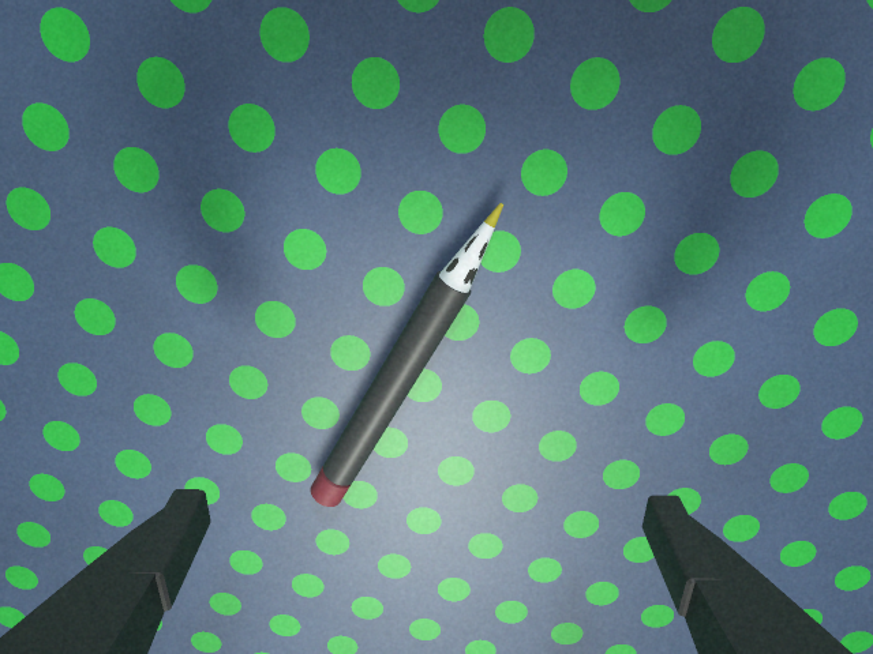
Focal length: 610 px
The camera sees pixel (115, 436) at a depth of 164 mm.
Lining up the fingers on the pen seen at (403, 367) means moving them 6 mm left and 16 mm up.
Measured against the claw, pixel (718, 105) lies right.
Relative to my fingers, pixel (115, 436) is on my left.
